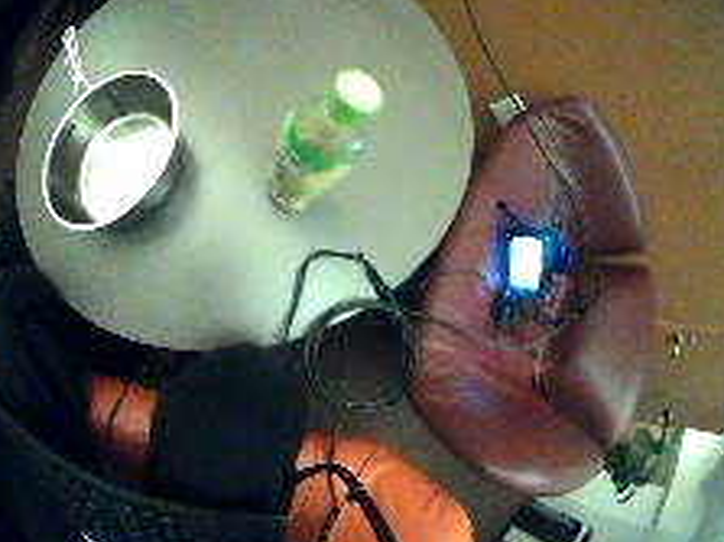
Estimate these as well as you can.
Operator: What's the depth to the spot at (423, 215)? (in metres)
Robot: 0.416 m
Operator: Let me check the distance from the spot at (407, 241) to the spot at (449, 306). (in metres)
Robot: 0.133 m
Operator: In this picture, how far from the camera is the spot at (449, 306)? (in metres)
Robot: 0.399 m
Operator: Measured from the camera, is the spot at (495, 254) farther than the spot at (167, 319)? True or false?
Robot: true
